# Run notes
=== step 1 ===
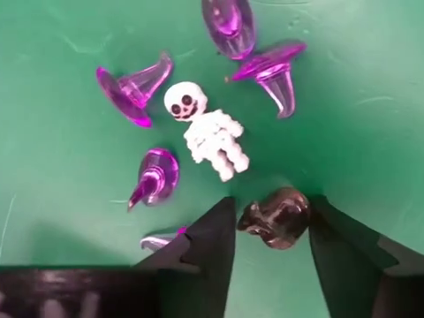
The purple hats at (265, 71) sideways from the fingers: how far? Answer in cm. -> Left 0.5 centimetres
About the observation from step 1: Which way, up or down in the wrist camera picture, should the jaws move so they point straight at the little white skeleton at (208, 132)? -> Up
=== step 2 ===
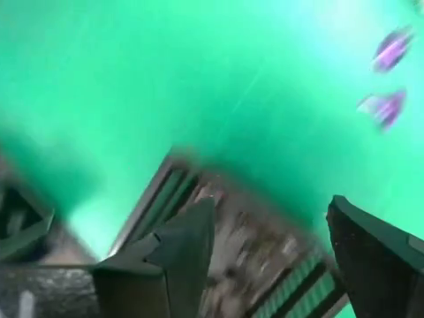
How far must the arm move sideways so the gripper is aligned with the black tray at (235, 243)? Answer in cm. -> Left 1.8 centimetres
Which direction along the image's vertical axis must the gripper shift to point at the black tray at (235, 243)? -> Down
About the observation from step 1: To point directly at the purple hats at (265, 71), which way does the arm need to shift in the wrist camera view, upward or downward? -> Up
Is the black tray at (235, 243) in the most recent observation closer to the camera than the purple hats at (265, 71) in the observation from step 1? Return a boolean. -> False
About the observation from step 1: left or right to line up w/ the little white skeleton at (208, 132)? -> Left
